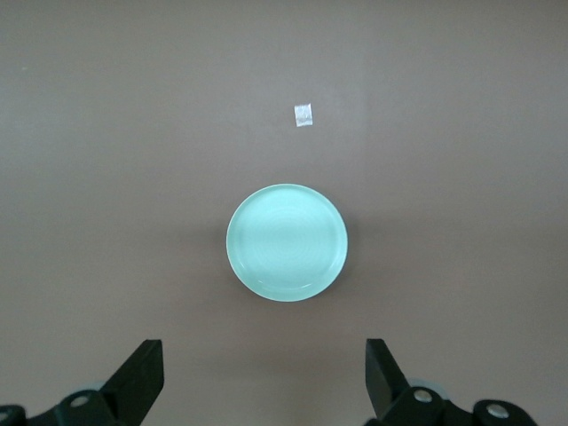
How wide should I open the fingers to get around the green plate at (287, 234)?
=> around 18.5 cm
